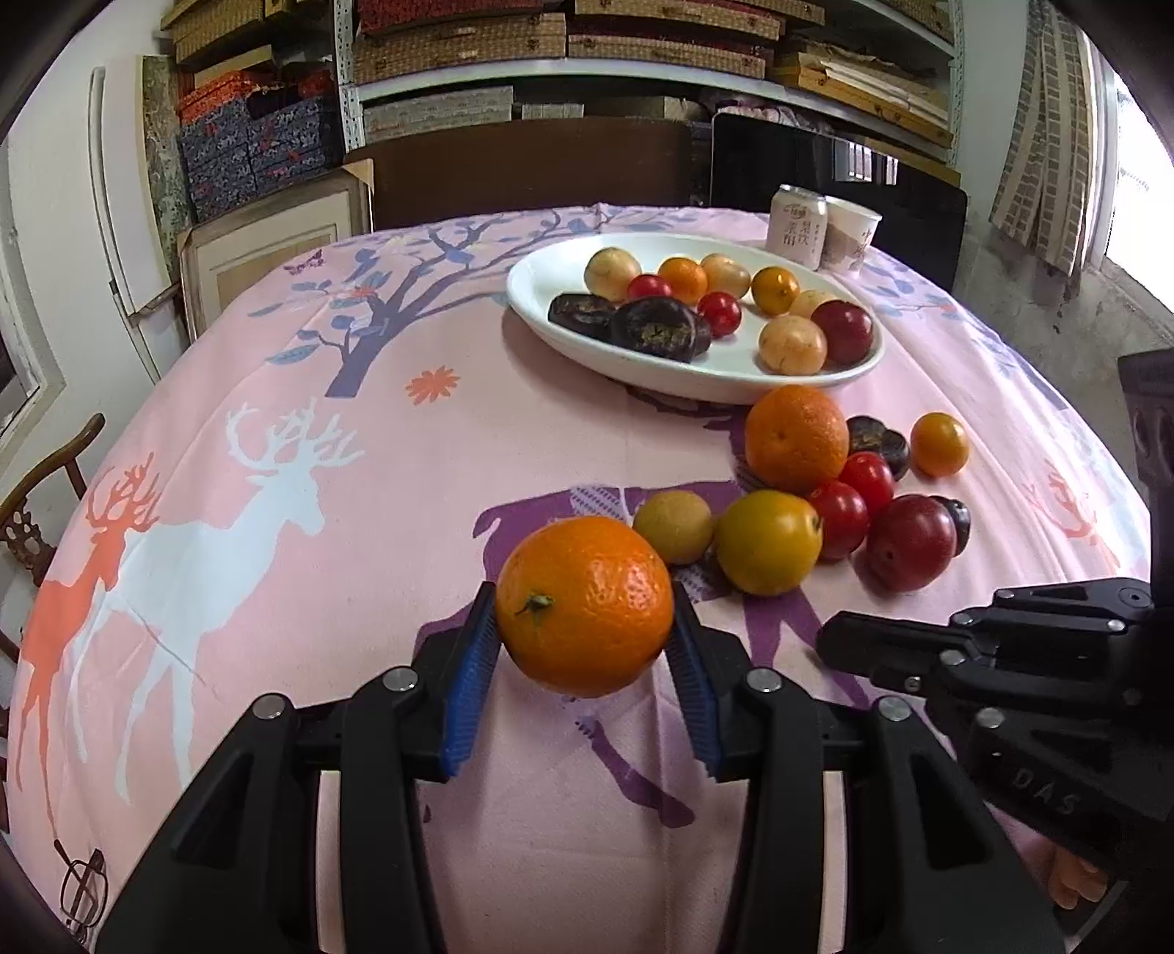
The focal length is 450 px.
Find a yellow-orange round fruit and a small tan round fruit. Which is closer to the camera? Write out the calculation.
Yellow-orange round fruit: pixel (585, 591), depth ≈ 9.3 cm
Small tan round fruit: pixel (674, 521), depth ≈ 15.2 cm
Comparison: 9.3 < 15.2
Closer: yellow-orange round fruit
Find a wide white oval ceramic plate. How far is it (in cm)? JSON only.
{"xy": [727, 376], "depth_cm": 18.4}
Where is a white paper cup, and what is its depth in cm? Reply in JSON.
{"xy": [853, 223], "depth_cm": 36.0}
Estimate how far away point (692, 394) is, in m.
0.204
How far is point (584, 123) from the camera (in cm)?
85.6
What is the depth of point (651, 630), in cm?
9.5
